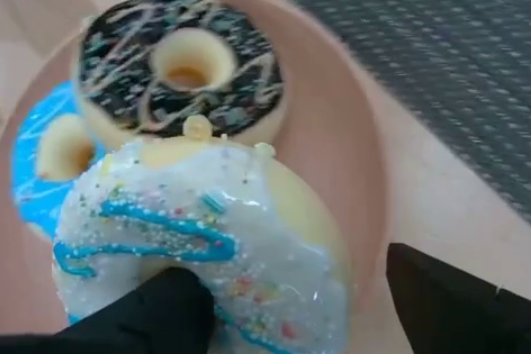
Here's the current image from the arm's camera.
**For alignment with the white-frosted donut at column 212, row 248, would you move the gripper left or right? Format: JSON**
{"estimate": "left"}

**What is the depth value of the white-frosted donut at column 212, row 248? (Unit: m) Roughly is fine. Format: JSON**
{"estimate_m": 0.08}

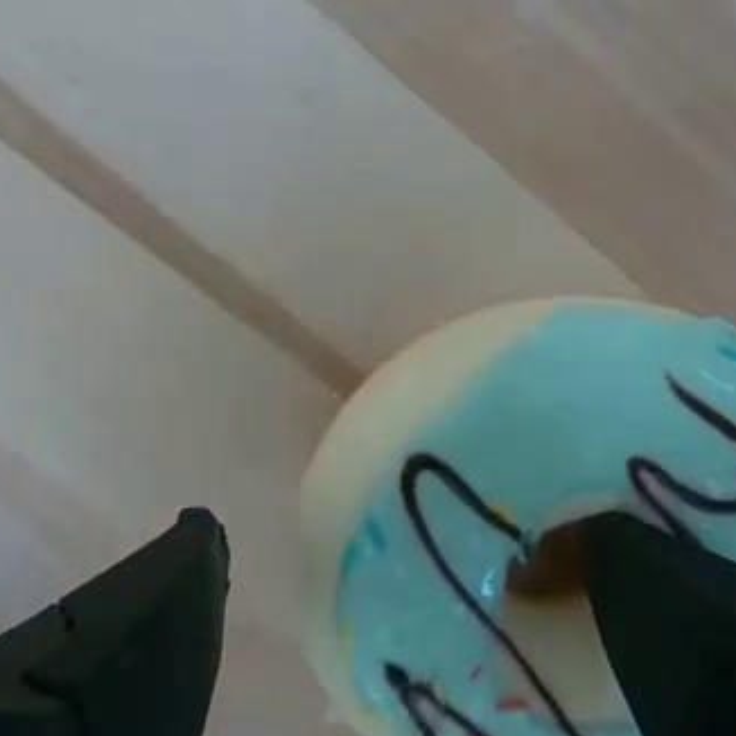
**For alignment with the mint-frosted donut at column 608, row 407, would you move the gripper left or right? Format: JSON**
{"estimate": "right"}

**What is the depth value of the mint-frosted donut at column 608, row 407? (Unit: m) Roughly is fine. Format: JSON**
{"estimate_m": 0.09}

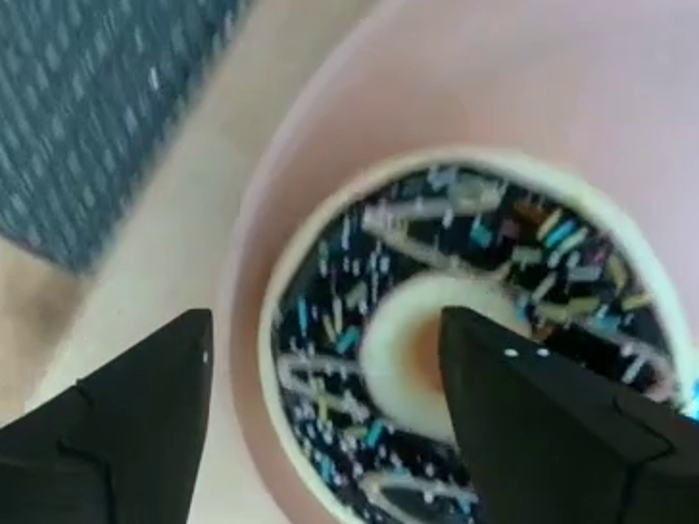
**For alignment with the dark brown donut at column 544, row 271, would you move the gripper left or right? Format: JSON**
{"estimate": "right"}

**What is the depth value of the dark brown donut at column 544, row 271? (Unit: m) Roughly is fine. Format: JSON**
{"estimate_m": 0.11}

